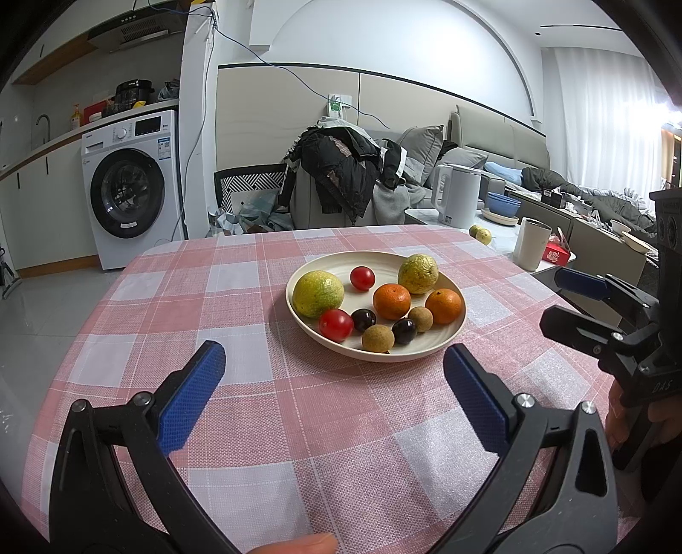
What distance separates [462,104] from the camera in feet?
6.192

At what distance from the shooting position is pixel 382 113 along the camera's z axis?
1.778 m

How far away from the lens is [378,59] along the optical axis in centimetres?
157.9

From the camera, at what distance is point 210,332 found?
24.3cm

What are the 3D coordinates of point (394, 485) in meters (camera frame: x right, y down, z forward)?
(0.038, 0.140, 0.120)

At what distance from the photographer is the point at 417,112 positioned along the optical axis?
1.836 meters

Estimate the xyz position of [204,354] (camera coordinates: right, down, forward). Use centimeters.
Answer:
(-5.3, 3.6, 9.4)

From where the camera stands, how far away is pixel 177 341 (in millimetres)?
224

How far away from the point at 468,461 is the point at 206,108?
5.341 feet

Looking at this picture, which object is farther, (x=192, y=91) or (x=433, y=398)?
(x=192, y=91)

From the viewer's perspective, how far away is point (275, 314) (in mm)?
278

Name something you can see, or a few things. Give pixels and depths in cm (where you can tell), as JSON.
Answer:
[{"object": "plate", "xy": [304, 323]}, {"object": "checked tablecloth", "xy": [264, 384], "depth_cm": 19.4}, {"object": "kettle", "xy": [458, 194], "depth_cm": 83.0}]

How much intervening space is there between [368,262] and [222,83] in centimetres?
181.1

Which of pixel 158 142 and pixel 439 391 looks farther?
pixel 158 142

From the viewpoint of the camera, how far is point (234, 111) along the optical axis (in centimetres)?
149.4

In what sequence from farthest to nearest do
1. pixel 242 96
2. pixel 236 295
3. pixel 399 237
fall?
pixel 242 96 → pixel 399 237 → pixel 236 295

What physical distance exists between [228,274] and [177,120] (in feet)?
3.967

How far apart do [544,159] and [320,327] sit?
148.91 inches
